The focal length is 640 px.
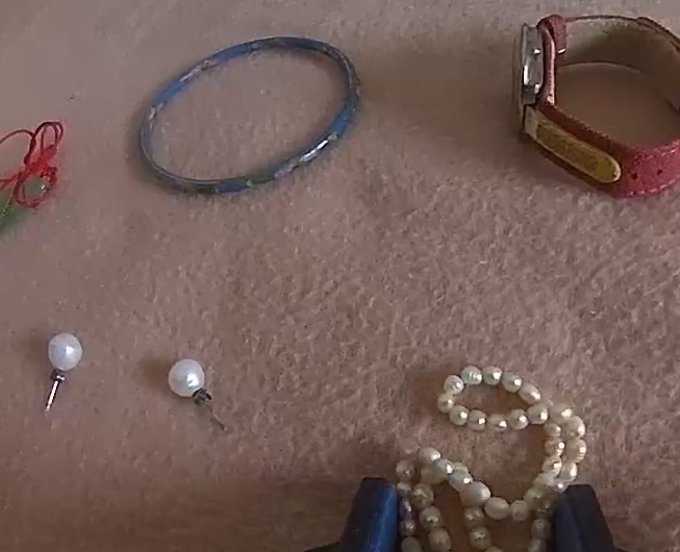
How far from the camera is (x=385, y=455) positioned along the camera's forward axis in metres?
0.12

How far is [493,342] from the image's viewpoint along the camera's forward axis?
0.438 feet

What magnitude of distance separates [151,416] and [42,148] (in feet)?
0.37

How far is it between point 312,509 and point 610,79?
0.14 m

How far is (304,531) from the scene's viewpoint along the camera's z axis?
11.8 cm

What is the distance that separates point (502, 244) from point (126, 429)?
9.7 centimetres

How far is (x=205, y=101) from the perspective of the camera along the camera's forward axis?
202 millimetres

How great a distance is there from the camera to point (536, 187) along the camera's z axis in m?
0.16

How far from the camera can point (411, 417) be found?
12.7 cm

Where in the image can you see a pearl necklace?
[473, 493]

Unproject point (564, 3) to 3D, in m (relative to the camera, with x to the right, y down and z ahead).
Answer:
(0.076, -0.100, 0.206)

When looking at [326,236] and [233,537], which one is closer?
[233,537]

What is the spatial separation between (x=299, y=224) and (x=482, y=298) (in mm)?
51

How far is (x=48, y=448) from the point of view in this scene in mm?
139

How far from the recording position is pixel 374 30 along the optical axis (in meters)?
0.21

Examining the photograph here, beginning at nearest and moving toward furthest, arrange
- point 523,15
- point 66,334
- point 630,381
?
point 630,381
point 66,334
point 523,15

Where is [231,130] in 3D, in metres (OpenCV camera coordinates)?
(-0.034, -0.044, 0.189)

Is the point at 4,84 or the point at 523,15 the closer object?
the point at 523,15
